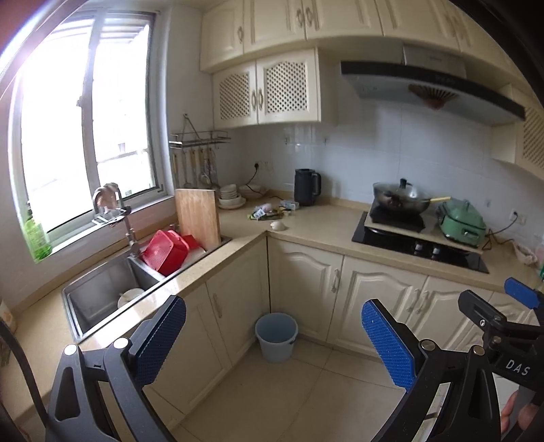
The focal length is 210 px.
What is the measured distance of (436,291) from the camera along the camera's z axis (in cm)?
77.9

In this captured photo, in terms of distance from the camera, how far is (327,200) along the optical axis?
150.1 cm

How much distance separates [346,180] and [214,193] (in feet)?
2.966

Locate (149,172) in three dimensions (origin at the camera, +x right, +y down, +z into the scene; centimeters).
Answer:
(-77.5, -34.6, 116.5)

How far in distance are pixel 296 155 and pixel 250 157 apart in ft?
1.279

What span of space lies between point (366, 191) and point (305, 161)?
1.591ft

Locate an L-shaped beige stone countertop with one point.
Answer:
[316,227]

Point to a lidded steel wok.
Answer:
(401, 197)

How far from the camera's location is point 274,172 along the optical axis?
5.307 ft

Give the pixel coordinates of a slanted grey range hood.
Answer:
[432, 88]

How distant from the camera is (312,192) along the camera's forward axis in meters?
1.409

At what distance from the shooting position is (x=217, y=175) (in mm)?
1535

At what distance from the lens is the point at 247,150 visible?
163.7 centimetres

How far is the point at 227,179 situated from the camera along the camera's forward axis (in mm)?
1647

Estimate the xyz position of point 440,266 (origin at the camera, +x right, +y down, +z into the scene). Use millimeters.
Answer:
(810, 189, 758)

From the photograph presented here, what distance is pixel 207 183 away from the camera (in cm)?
145.6

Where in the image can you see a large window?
(85, 119)

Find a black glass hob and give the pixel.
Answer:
(418,246)

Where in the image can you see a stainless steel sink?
(101, 292)

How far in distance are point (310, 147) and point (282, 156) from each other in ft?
0.766
